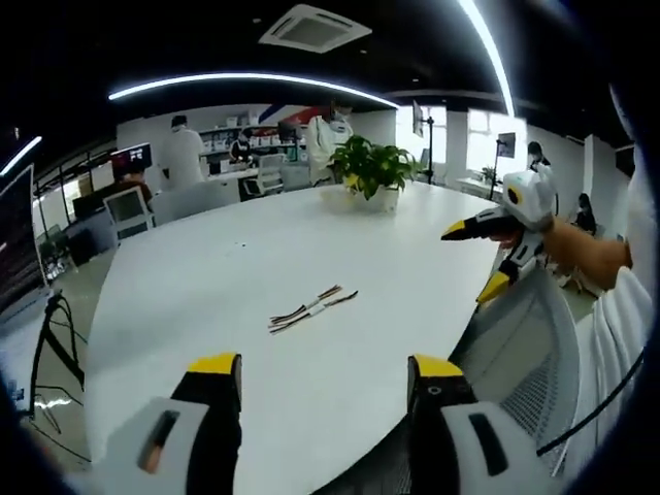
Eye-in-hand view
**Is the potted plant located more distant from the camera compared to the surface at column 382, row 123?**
No

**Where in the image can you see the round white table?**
column 227, row 267

